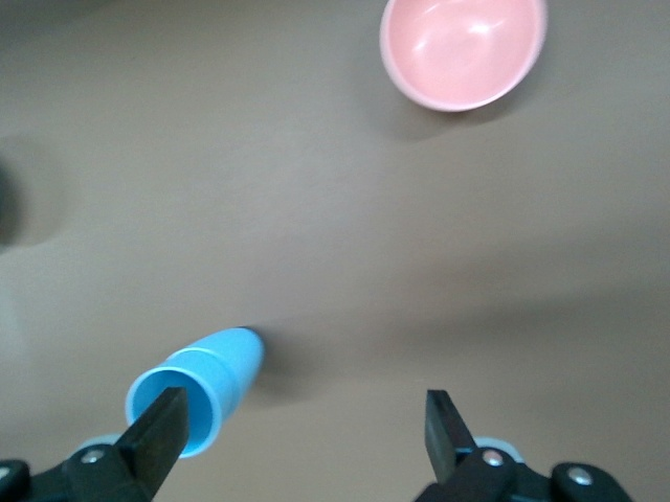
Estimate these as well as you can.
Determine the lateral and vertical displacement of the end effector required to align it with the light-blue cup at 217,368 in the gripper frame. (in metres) The alignment correction needed for the light-blue cup at 217,368 in gripper coordinates is 0.093m left and 0.063m down.
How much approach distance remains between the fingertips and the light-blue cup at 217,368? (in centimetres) Roughly 18.4cm ahead of the tips.
